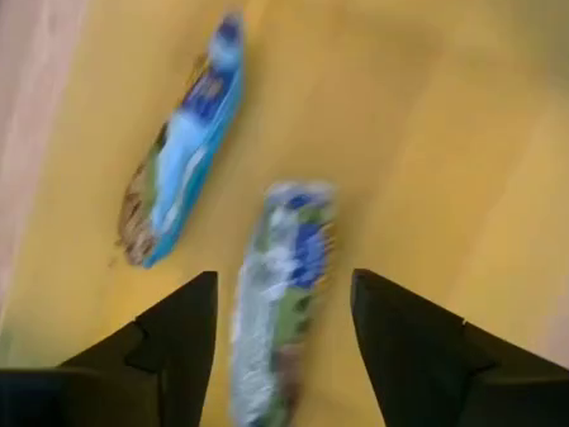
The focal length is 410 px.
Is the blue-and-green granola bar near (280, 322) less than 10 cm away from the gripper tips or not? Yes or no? Yes.
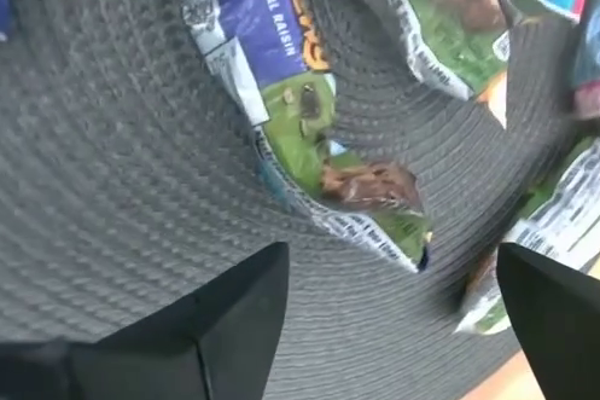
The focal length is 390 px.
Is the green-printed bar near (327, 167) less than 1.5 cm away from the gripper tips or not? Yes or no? No.
